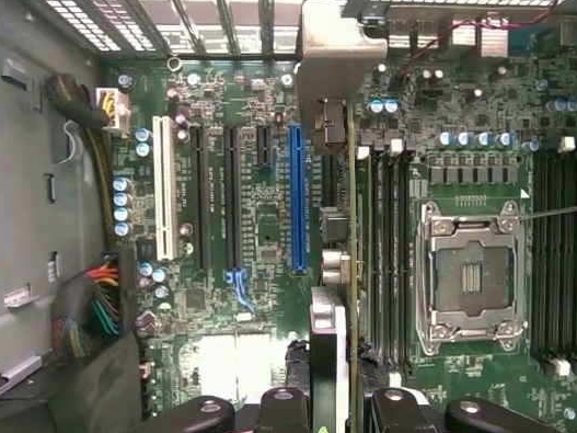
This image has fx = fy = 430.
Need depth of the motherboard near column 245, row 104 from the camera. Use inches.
about 10.9 inches
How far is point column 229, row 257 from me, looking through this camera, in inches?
about 10.7 inches
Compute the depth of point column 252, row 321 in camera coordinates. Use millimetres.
about 279 millimetres
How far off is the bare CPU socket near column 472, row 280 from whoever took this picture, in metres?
about 0.282 metres
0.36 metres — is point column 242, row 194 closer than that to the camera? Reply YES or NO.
YES
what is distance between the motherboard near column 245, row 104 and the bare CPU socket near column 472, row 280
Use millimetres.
about 188 millimetres
